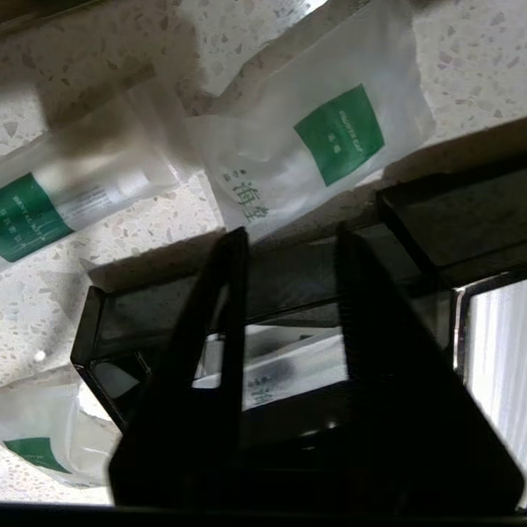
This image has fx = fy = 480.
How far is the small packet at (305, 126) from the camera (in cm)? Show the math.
True span ≈ 8.3 cm
Opposite edges: (211, 182), (415, 63)
Apparent span = √((415 − 211)² + (182 − 63)²) = 236 px
Distance = focal length × true span / apparent span = 480 × 8.3 / 236 = 16.9 cm
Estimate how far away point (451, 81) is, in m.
0.18
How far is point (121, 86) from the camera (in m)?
0.16
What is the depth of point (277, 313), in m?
0.18
